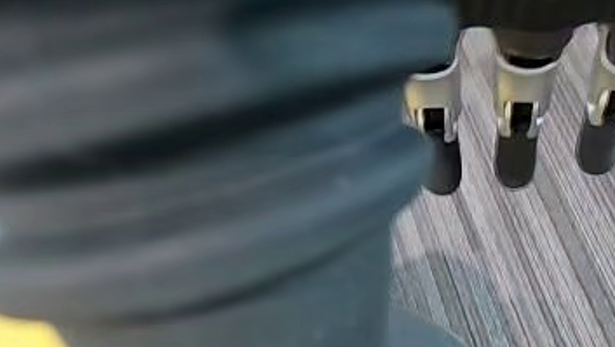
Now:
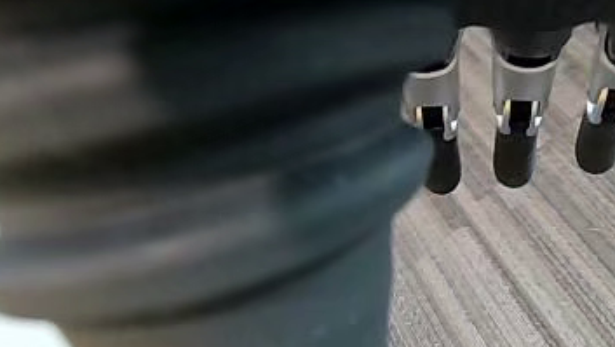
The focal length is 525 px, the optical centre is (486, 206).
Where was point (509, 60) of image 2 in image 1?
on the gripper
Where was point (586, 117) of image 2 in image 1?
on the gripper
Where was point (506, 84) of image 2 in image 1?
on the gripper
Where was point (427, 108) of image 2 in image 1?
on the gripper
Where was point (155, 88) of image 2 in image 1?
on the gripper
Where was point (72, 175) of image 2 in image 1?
on the gripper
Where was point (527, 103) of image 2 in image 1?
on the gripper
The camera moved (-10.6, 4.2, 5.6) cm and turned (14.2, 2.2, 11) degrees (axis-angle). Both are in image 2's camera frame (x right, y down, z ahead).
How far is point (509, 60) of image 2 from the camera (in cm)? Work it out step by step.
Same point in image 1: it moves with the camera, so can't triangulate
Depth by eye ≈ 12.4 cm
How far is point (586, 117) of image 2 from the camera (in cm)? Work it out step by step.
Same point in image 1: it moves with the camera, so can't triangulate
Depth by eye ≈ 15.9 cm
